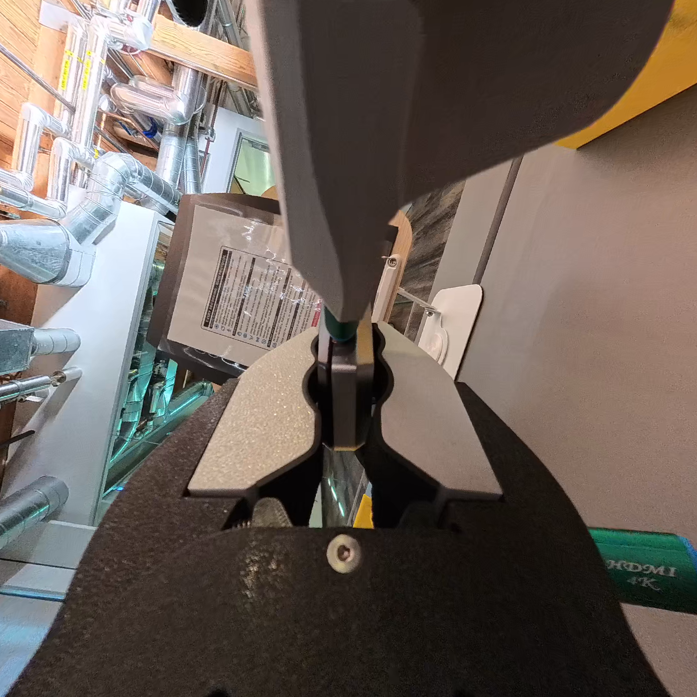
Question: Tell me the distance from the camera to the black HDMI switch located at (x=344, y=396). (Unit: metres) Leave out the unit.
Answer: 0.089

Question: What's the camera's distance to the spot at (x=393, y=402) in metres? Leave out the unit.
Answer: 0.086

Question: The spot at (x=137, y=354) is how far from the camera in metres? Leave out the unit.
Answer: 3.284

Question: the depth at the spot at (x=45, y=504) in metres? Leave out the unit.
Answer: 2.447

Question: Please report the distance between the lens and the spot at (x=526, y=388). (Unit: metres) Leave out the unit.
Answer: 0.286

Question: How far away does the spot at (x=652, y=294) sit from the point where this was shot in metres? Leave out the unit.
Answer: 0.201

